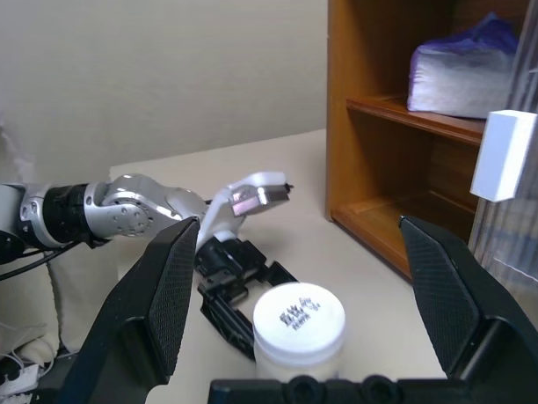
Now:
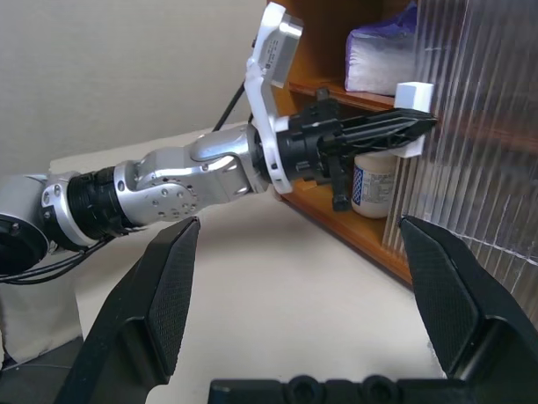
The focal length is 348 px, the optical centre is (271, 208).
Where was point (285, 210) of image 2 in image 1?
[333, 231]
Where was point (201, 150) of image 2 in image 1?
moved
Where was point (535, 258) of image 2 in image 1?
out of view
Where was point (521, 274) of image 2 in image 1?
out of view
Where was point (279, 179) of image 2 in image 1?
moved
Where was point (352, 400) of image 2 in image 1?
on the gripper
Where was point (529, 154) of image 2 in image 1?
out of view
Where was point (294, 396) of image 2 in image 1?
on the gripper
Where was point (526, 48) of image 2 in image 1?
out of view
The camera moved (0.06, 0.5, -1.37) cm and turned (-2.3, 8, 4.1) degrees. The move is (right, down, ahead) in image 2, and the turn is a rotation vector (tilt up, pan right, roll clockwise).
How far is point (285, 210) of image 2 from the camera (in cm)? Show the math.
In image 1: (333, 231)
Lens distortion: small
Without the rotation = (333, 231) rotated by (2.3, -8, -4.1) degrees = (285, 214)
Disparity in y = 214 - 210 = 4 px, too small to triangulate
Depth by eye: about 48.2 cm
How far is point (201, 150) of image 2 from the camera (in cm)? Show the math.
In image 1: it moved, so can't triangulate
Depth by eye: about 27.0 cm
